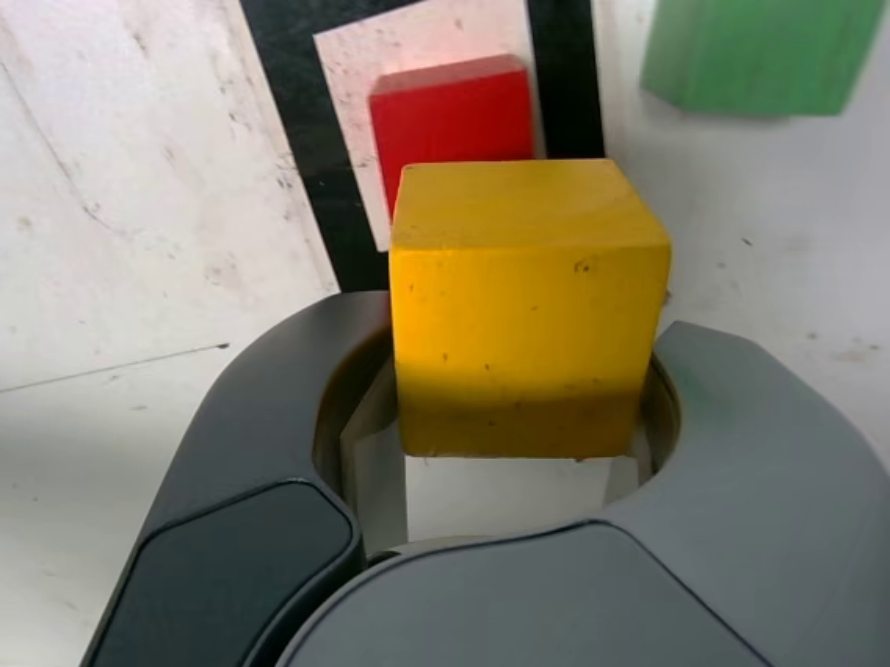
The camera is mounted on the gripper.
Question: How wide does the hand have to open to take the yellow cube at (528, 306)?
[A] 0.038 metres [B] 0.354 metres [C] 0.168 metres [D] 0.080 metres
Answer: [A]

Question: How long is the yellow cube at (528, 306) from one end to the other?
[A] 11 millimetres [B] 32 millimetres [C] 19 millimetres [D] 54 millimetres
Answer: [D]

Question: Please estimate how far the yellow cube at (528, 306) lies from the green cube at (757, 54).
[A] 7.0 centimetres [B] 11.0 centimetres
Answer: [B]

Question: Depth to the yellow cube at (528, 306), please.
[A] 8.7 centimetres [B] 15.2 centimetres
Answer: [A]

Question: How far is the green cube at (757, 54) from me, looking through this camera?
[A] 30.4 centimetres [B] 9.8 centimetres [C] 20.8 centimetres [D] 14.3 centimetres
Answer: [D]

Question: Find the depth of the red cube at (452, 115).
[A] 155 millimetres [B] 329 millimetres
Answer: [A]

